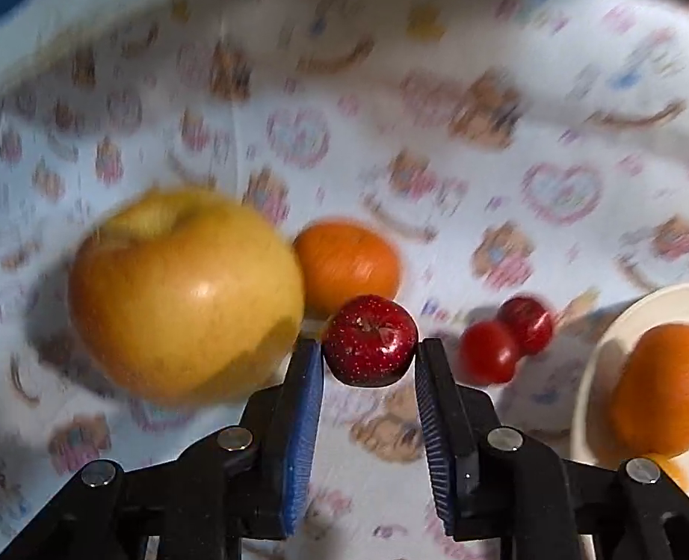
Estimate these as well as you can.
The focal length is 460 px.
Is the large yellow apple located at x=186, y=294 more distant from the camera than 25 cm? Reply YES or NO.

NO

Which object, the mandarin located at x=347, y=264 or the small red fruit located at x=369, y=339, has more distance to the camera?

the mandarin

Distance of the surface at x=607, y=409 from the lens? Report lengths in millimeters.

136 mm

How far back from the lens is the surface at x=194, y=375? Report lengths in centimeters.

13.7 cm

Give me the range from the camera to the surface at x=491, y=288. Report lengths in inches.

8.3 in

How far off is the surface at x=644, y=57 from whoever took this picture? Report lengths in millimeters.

128 mm

